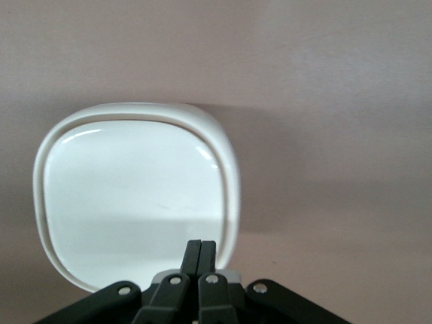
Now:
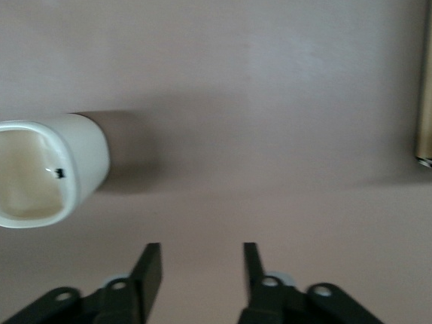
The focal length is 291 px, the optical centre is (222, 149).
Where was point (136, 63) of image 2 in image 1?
[296, 44]
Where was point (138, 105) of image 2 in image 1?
[285, 106]
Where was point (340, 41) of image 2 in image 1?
out of view
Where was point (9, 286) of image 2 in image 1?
out of view
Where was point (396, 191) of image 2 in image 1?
out of view
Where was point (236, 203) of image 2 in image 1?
[394, 263]
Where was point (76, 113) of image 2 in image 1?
[189, 107]
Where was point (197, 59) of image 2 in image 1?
[387, 50]
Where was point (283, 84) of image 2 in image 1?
out of view
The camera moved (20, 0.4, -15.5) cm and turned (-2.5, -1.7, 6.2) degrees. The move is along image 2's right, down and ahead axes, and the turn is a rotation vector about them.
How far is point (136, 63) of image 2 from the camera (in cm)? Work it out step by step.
Same point in image 1: (296, 44)
Lens distortion: small
Without the rotation = (296, 44) rotated by (2.5, 1.7, -6.2) degrees = (294, 20)
Parallax in x = 294 - 136 = 158 px
Pixels from centre = 294 - 222 = 72 px
Depth = (focal length * move right - pixels from centre * move ahead) / parallax = (291 * 20 - 72 * (-15.5)) / 158 = (5820 - (-1116)) / 158 = 6936 / 158 = 43.9 cm
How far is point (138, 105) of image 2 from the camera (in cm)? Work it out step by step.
Same point in image 1: (285, 106)
Lens distortion: small
Without the rotation = (285, 106) rotated by (2.5, 1.7, -6.2) degrees = (289, 85)
Parallax in x = 289 - 138 = 151 px
Pixels from centre = 289 - 222 = 67 px
Depth = (focal length * move right - pixels from centre * move ahead) / parallax = (291 * 20 - 67 * (-15.5)) / 151 = (5820 - (-1038.5)) / 151 = 6858.5 / 151 = 45.4 cm
